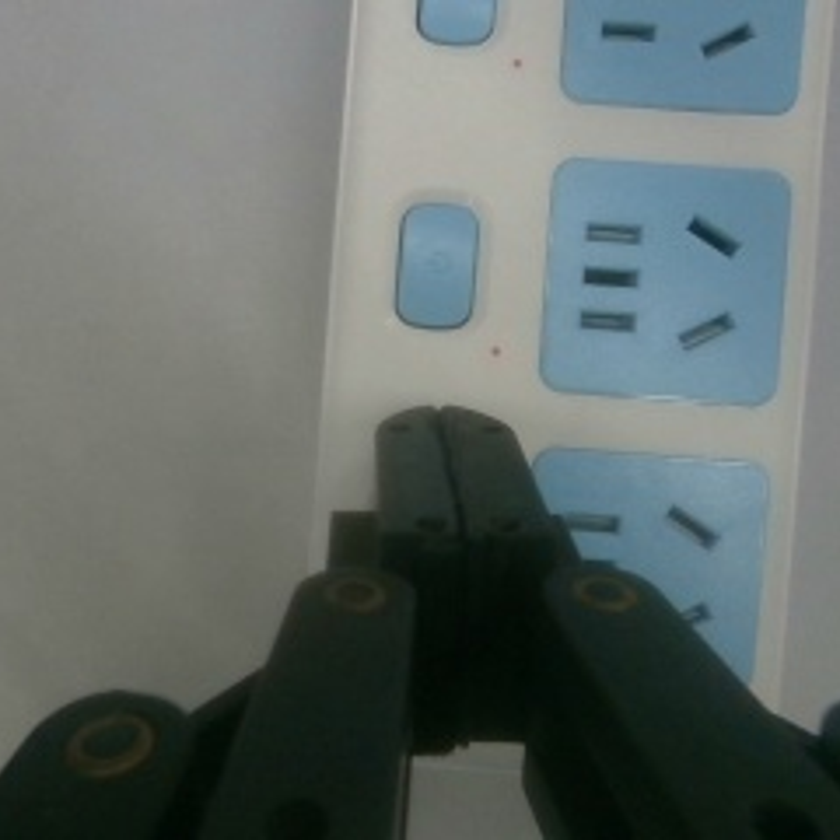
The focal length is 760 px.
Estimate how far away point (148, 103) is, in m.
0.14
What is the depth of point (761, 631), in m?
0.11
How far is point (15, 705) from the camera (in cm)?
14.4
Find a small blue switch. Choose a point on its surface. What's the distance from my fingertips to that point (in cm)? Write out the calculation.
Where the fingertips would meet: pixel (429, 464), depth ≈ 11.2 cm
Small blue switch: pixel (439, 225), depth ≈ 11.2 cm
Ahead = object depth - fingertip depth = 11.2 - 11.2 = 0.0 cm
Right of the fingertips ≈ 0.1 cm
Down from the fingertips ≈ -3.5 cm
Distance = √(ahead² + right² + down²) = √(0.0² + 0.1² + (-3.5)²) = 3.5 cm
